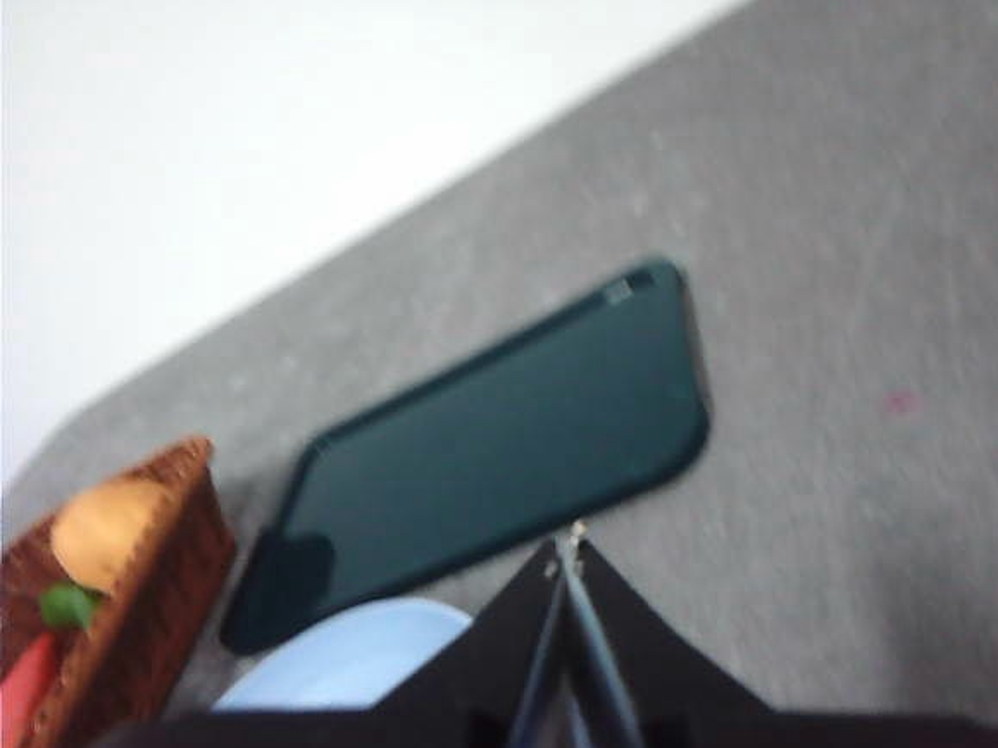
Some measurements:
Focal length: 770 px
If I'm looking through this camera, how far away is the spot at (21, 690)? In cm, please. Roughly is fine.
38 centimeters
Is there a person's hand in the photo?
No, there is no person's hand in view.
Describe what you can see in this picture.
A dark rectangular tray lies on a grey surface, with part of a pale round object and a brown basket of colourful items beside it and the gripper's tips at the bottom.
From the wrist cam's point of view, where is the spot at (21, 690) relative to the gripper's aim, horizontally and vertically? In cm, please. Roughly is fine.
27 centimeters to the left / 20 centimeters down
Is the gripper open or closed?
It looks closed.
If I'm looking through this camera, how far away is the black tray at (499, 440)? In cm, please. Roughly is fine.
37 centimeters
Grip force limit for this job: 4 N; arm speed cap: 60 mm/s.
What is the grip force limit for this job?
The grip force limit is 4 N.
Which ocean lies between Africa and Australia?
The Indian Ocean lies between Africa and Australia.
